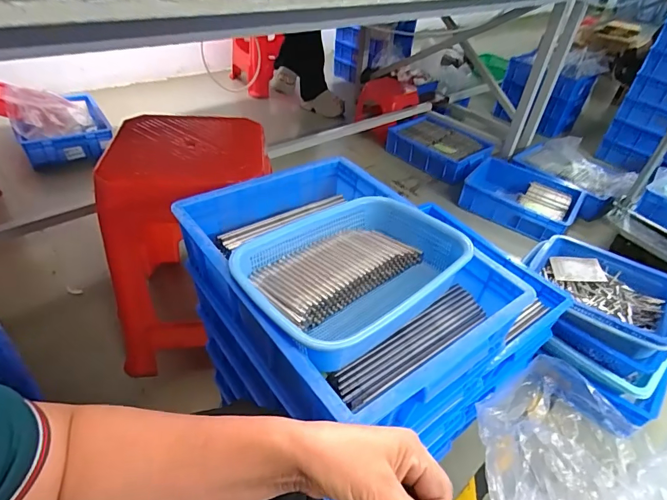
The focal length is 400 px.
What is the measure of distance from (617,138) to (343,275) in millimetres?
1998

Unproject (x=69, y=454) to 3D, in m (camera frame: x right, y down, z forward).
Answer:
(-0.193, 0.150, 0.295)

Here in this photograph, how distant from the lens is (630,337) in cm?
77.8

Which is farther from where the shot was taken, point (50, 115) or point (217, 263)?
point (50, 115)

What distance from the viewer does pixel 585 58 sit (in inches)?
80.34

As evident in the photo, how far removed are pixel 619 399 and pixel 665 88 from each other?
5.148ft

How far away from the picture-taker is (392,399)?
1.187 ft

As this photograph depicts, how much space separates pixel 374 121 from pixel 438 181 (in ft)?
1.261

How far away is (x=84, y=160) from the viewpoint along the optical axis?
57.83 inches

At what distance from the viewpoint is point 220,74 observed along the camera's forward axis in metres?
2.292

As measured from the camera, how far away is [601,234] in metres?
1.512

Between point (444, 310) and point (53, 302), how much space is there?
102.1cm

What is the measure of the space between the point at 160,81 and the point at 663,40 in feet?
7.408

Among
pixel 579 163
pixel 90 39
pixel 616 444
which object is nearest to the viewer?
pixel 90 39

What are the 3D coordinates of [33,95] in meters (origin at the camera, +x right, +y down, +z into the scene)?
(-1.025, -0.523, 1.456)

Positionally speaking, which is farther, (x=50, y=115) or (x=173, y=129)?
(x=50, y=115)

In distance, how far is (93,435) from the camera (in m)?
0.304

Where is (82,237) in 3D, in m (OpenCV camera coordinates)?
(-0.706, -0.033, 1.173)

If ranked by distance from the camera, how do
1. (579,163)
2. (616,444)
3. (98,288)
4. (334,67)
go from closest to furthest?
1. (616,444)
2. (98,288)
3. (579,163)
4. (334,67)

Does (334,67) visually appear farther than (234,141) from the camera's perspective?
Yes

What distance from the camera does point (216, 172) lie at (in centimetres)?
73.6

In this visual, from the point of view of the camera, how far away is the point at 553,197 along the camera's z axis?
1518mm

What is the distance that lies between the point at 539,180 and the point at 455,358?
146.7 cm
